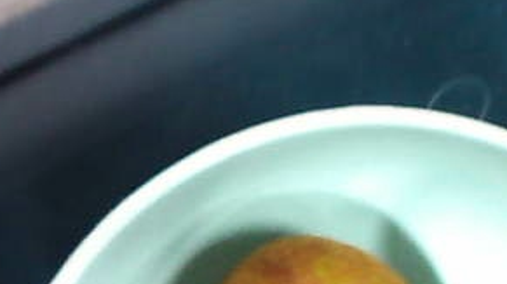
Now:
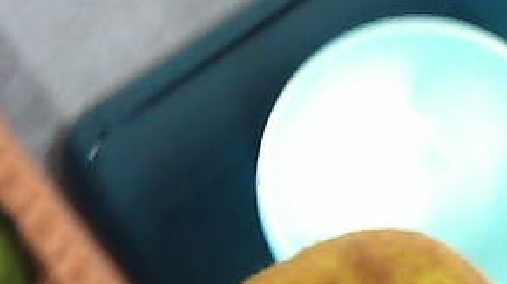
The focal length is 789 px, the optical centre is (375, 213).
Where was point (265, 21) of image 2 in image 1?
[116, 22]
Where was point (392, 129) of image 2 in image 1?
hidden
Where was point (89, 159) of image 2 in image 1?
out of view
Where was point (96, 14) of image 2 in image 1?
out of view
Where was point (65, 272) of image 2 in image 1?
out of view
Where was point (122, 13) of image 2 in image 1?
out of view
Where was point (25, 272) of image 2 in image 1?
out of view
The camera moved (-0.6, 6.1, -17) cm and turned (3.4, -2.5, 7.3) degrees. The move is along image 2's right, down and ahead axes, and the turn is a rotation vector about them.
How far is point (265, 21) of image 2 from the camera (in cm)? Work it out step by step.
Match in image 1: (116, 22)
Lens distortion: small
Without the rotation = (116, 22) rotated by (-3.4, 2.5, -7.3) degrees = (138, 104)
Parallax in x = 138 - 265 = -127 px
Pixels from centre = 138 - 375 = -237 px
Depth = (focal length * move right - pixels from centre * move ahead) / parallax = (789 * (-0.6) - (-237) * (-17)) / (-127) = (-473.4 - 4029) / (-127) = -4502.4 / (-127) = 35.5 cm
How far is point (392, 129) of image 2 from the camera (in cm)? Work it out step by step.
Match in image 1: hidden, so can't triangulate
Depth ~ 34.8 cm
